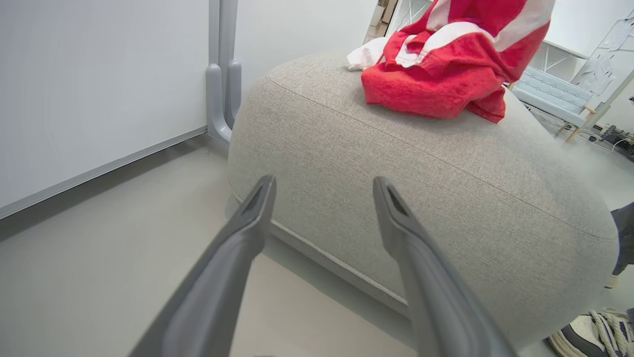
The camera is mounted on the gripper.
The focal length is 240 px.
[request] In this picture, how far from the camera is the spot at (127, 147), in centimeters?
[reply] 46.5
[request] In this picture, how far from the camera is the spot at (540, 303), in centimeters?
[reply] 26.8
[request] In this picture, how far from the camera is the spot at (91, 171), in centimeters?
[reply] 42.5
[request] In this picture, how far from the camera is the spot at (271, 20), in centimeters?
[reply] 64.4
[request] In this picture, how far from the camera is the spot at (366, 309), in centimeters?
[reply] 44.7
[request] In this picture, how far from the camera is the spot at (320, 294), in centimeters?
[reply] 44.5
